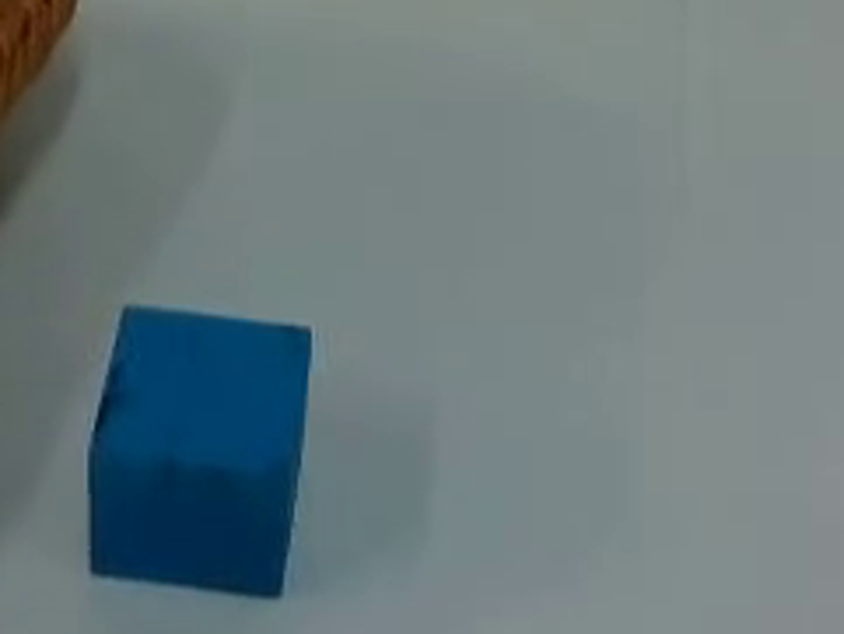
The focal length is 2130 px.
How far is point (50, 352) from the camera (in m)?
0.60
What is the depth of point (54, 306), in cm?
61.0
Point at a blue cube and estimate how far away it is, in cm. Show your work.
Position in the image: (201, 422)
Opposite edges: (179, 582), (213, 318)
Span in the image = sqrt((213 - 179)^2 + (582 - 318)^2) = 266 px
True span ≈ 6.7 cm
Distance from the camera = focal length * true span / span in the image = 2130 * 6.7 / 266 = 53.7 cm
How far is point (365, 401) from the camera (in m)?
0.59
